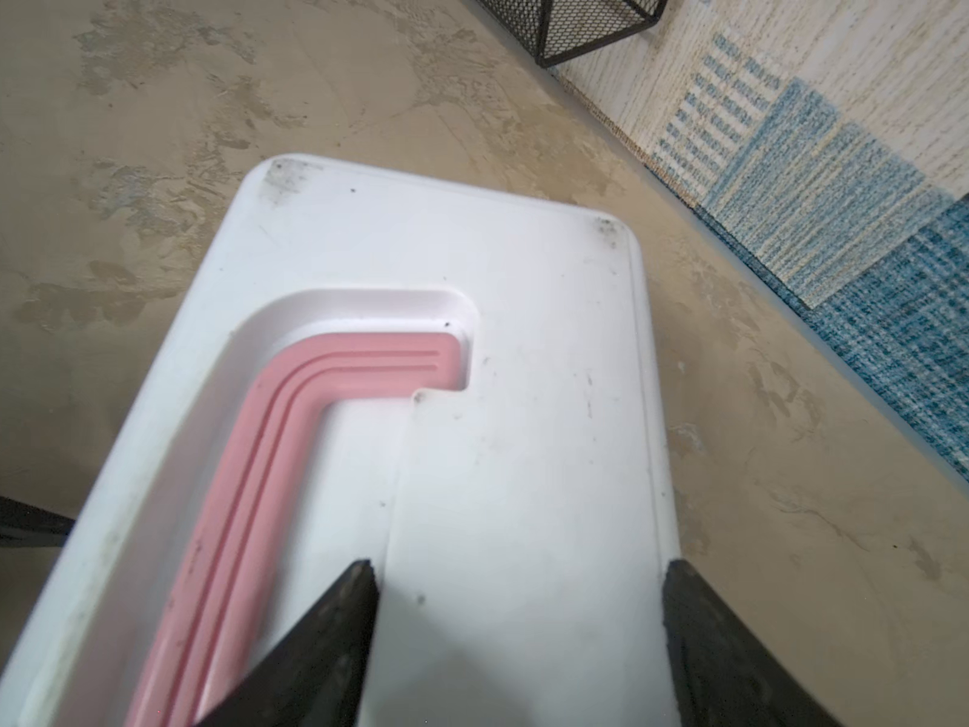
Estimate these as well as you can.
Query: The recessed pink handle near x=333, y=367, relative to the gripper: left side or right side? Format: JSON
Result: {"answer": "left"}
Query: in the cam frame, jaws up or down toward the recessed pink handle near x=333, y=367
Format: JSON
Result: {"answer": "up"}
